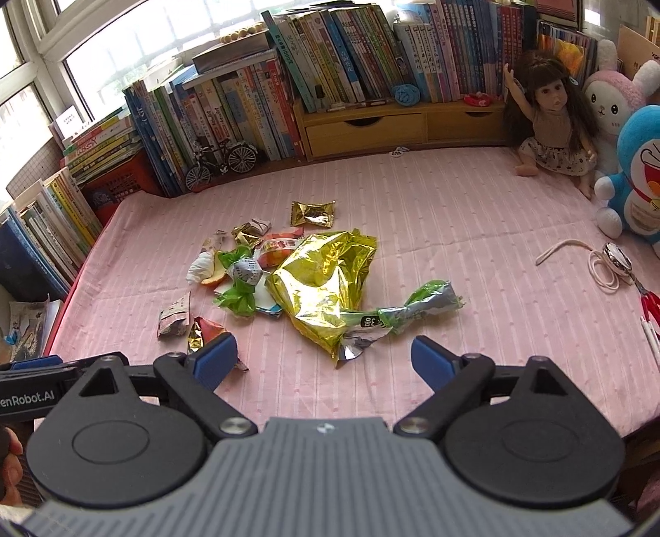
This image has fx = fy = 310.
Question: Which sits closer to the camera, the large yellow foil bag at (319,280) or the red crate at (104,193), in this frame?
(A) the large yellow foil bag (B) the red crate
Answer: A

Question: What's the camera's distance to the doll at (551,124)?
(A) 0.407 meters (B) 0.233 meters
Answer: A

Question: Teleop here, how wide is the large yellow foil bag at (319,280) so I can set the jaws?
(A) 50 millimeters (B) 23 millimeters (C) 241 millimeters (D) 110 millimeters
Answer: D

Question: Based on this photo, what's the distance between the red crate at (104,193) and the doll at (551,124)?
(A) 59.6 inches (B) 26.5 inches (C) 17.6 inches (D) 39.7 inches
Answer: D

